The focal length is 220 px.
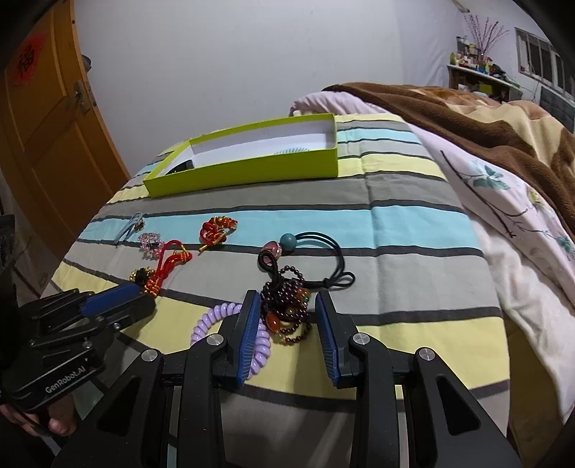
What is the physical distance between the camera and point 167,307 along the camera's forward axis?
0.15m

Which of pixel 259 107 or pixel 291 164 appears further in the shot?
pixel 259 107

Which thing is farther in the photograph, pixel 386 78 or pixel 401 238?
pixel 386 78

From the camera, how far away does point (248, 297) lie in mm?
111

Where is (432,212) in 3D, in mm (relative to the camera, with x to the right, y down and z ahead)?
(128, -26, 162)

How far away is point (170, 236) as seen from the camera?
215 millimetres

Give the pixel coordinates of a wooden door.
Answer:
(47,126)

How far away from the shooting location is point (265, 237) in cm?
18.5

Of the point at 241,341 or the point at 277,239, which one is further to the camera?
the point at 277,239

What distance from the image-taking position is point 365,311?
0.12 m

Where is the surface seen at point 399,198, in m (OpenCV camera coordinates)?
(0.103, -0.039, 0.180)

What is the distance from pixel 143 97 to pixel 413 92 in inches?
52.57

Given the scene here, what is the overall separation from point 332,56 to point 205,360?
1604 millimetres

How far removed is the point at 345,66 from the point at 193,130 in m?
1.08

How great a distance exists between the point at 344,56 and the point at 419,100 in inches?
40.33

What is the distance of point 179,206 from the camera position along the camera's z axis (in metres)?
0.26

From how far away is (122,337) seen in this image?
5.31 inches

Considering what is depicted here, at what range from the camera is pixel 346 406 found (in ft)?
0.28
